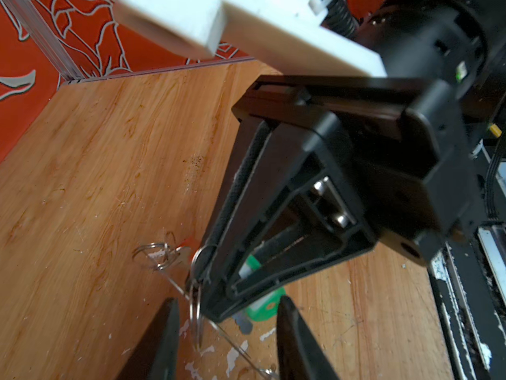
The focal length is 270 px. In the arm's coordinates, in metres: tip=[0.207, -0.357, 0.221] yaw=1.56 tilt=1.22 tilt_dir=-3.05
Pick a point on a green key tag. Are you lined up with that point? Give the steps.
Green key tag: pixel (263, 308)
Going straight down, the gripper lands at: (286, 378)
Error right in the picture ≈ 0.007 m, after correcting for the viewing angle (in raw pixels, the point is left of the landing spot)
Error up in the picture ≈ 0.013 m
Picture right, in the arm's axes = (cos(yaw), sin(yaw)) = (cos(1.56), sin(1.56)) = (0.011, 1.000)
Picture up, in the arm's axes = (-sin(yaw), cos(yaw)) = (-1.000, 0.011)
Move = error right × picture right + error up × picture up = 0.007 × (0.011, 1.000) + 0.013 × (-1.000, 0.011) = (-0.013, 0.007) m
Target = tip + move = (0.207, -0.357) + (-0.013, 0.007) = (0.194, -0.350) m
Length of the move = √((-0.013)² + 0.007²) = 0.015 m
Lined up (within 0.02 m)? 0.015 < 0.02, so yes
